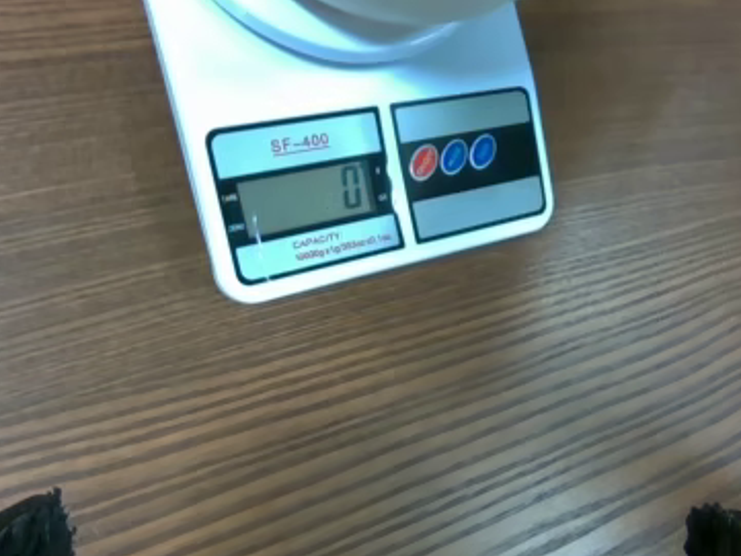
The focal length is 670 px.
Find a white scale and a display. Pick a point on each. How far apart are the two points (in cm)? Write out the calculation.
White scale: at (360, 122), depth ≈ 25.2 cm
Display: at (296, 200), depth ≈ 24.2 cm
Offset in the image plane ≈ 3.8 cm
Depth offset = 25.2 - 24.2 = 1.0 cm
Distance = √(offset in the image plane² + depth offset²) = √(3.8² + 1.0²) = 3.9 cm
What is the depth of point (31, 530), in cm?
8.5
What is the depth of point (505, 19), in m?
0.281
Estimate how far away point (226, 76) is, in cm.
23.1
